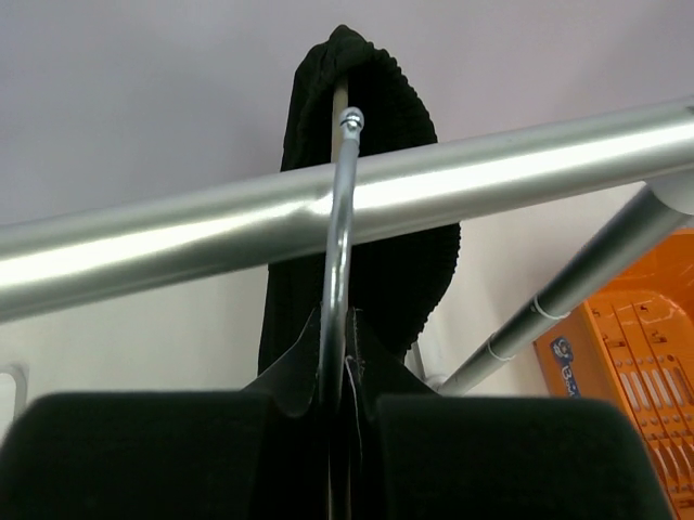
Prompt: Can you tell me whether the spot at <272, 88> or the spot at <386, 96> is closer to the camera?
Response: Looks like the spot at <386, 96>.

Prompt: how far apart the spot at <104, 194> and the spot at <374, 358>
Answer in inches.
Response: 19.8 inches

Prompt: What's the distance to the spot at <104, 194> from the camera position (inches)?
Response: Approximately 19.4 inches.

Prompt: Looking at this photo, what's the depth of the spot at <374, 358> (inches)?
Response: 3.8 inches, roughly.

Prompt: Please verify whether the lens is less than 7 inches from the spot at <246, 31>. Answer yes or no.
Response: no

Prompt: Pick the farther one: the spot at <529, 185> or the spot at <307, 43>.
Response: Probably the spot at <307, 43>.

